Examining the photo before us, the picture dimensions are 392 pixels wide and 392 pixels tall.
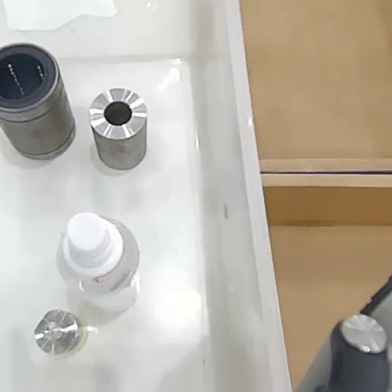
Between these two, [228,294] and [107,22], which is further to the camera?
[107,22]

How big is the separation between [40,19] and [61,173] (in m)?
0.113

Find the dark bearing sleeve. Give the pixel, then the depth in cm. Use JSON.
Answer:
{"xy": [23, 102], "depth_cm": 24.1}

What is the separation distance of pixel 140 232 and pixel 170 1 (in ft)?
0.538

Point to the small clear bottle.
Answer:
(97,262)

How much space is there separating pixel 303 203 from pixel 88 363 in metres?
0.174

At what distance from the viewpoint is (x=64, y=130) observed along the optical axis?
289mm

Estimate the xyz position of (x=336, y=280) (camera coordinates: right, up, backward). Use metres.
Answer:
(0.096, -0.059, -0.293)

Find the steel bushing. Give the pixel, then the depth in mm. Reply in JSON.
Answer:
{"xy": [119, 130], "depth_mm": 263}

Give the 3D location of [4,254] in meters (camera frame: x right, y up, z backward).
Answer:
(-0.136, -0.041, -0.278)

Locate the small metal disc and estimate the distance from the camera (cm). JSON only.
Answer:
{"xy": [55, 330], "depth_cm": 22.0}

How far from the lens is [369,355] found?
82 millimetres

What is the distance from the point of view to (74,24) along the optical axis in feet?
0.988

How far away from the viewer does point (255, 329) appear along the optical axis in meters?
0.201

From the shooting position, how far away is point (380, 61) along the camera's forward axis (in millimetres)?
361

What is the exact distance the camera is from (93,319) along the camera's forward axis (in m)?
0.270

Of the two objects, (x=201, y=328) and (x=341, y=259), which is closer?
(x=201, y=328)

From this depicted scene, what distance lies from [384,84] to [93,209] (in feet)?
0.846

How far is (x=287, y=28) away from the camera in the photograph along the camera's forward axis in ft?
1.194

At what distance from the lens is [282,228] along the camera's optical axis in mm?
302

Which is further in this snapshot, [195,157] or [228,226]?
[195,157]
